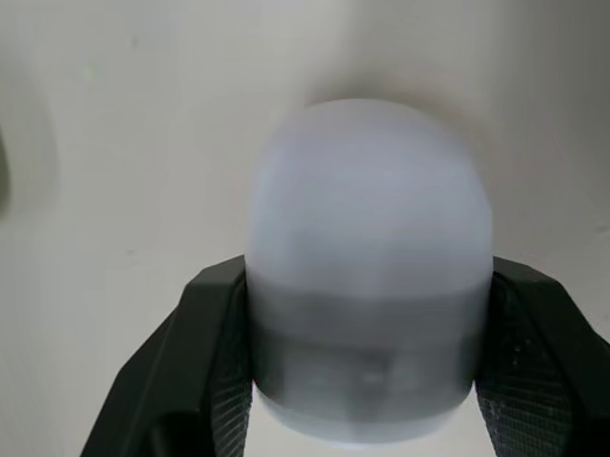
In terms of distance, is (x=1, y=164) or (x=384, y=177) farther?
(x=1, y=164)

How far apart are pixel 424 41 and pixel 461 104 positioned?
0.61 inches

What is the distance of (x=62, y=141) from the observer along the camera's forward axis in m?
0.150

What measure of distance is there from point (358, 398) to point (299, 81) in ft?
0.234

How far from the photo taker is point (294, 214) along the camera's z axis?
74mm

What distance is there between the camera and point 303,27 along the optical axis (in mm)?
108

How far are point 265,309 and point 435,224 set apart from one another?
3.0 cm

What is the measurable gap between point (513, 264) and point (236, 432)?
0.053m

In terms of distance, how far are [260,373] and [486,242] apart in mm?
43

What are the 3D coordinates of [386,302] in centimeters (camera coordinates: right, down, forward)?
(1.2, 1.1, 7.2)

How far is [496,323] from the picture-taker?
0.256ft

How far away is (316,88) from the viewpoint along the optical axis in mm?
110

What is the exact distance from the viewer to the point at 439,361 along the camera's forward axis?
0.074 m

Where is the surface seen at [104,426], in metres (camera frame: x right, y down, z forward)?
(-0.025, 0.025, 0.060)

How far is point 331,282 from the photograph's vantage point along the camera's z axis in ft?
0.239

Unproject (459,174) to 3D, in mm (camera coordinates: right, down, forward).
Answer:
(24, -9, 76)

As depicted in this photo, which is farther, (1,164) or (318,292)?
(1,164)

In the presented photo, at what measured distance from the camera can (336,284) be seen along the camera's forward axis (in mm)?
73

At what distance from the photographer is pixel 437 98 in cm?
9.7
